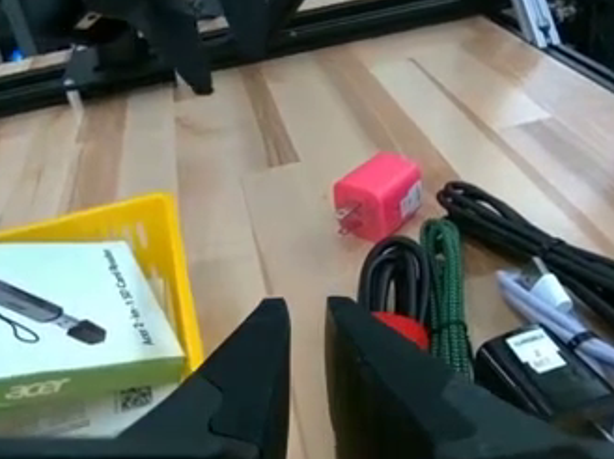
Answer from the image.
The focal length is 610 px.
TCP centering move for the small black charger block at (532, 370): right: 8.7 centimeters, down: 6.7 centimeters
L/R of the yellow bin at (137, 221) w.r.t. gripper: left
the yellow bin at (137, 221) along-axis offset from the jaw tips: 19.1 centimeters
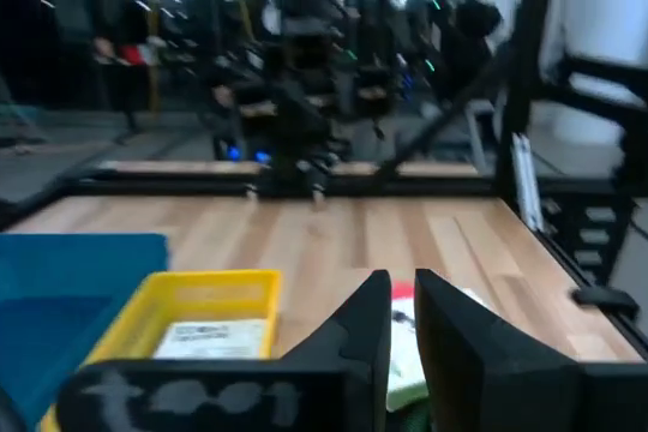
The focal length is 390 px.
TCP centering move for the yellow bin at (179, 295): left: 17.4 centimeters, down: 11.9 centimeters
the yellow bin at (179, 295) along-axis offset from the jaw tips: 19.1 centimeters
